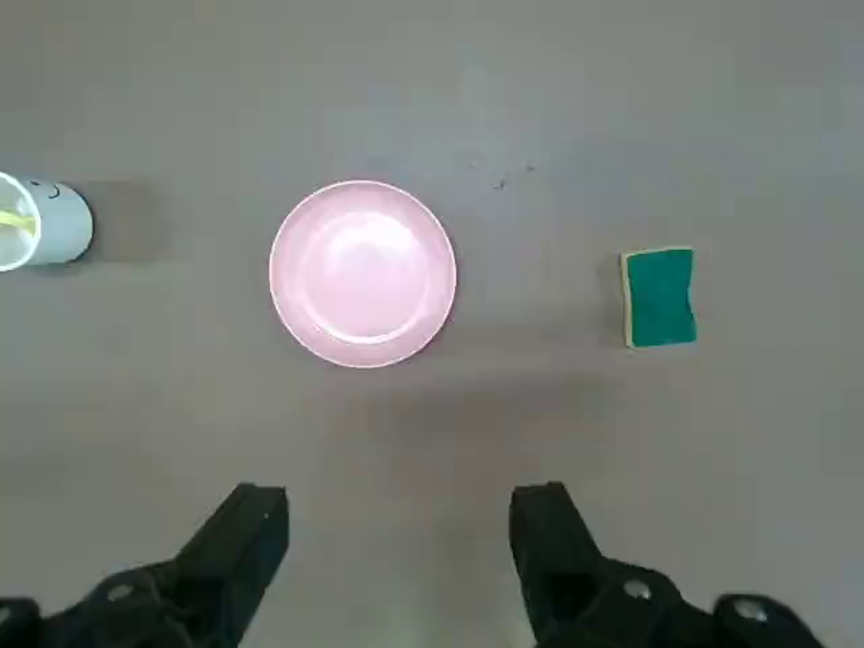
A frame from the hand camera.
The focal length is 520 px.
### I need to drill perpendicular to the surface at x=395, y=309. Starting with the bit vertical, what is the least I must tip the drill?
1°.

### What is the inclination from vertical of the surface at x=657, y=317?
87°.

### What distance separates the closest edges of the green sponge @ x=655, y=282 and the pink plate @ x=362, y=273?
0.175 meters.

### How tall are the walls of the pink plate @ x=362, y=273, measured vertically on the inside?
0.018 meters.

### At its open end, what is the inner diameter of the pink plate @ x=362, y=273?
0.185 meters.

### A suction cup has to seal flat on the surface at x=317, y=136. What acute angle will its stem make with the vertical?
0°.

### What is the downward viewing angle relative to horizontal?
81°.

